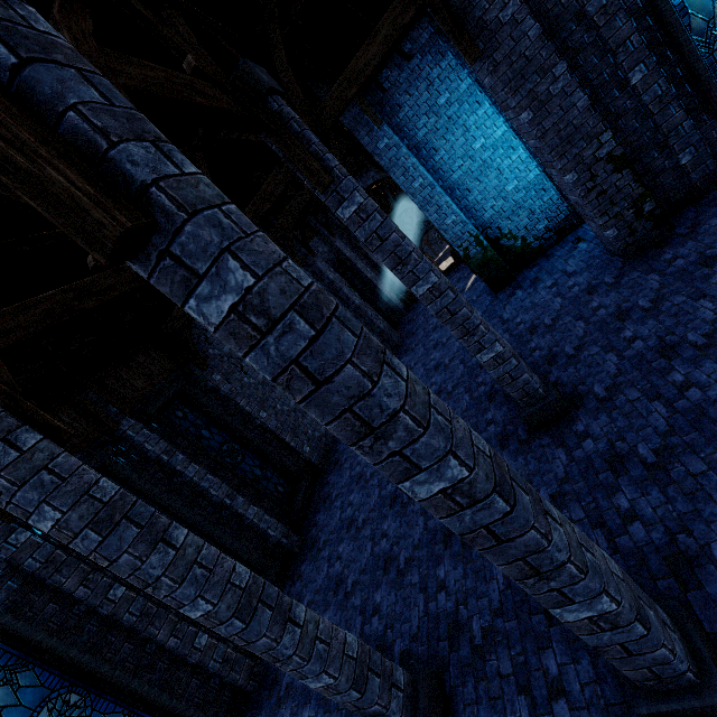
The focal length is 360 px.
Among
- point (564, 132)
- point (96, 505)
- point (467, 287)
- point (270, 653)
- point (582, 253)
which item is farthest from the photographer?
point (467, 287)

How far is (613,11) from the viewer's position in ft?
21.2

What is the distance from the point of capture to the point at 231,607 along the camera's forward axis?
11.8ft

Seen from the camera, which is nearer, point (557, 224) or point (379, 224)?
point (379, 224)

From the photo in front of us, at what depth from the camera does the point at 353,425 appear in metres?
2.08

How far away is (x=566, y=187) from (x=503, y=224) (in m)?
3.31

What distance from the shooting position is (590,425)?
583 centimetres

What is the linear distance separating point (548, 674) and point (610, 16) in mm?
10359

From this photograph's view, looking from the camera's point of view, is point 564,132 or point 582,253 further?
point 582,253

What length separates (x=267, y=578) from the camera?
9133mm

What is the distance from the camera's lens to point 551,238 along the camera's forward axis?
36.7ft

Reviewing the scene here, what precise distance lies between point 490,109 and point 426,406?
36.0ft

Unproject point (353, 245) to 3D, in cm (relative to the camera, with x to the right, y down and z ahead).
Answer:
(-29, -645, 2053)

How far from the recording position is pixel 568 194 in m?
8.17

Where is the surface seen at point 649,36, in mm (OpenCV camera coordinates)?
(5350, -5928, 6598)

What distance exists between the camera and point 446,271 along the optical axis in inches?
711

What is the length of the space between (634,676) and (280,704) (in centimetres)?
654

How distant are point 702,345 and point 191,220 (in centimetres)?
696

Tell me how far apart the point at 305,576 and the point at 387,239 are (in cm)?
828

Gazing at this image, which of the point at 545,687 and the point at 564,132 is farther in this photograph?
the point at 564,132

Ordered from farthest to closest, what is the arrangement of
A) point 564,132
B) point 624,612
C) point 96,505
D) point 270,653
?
point 564,132 > point 270,653 > point 96,505 > point 624,612

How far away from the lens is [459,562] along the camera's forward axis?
232 inches

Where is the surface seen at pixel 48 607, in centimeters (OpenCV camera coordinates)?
(-538, 433, 623)
